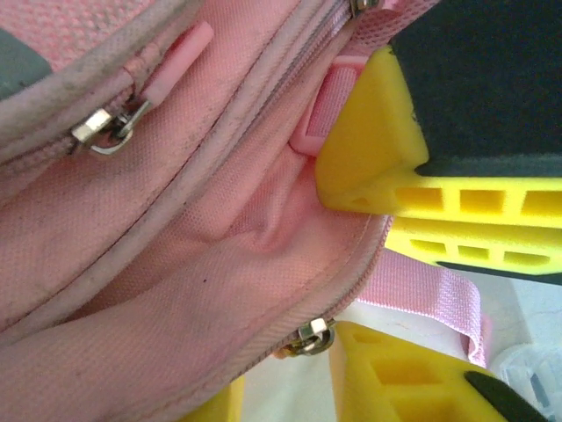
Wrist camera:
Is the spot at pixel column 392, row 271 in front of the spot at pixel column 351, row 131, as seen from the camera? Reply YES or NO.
NO

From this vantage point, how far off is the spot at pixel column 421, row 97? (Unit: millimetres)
Approx. 66 mm

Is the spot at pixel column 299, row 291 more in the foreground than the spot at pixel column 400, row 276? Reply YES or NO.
YES

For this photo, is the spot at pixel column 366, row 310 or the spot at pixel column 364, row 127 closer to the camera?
The spot at pixel column 364, row 127

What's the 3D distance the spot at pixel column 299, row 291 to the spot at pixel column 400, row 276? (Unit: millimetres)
Approx. 76 mm

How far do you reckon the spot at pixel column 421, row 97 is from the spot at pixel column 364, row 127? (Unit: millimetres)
Approx. 13 mm

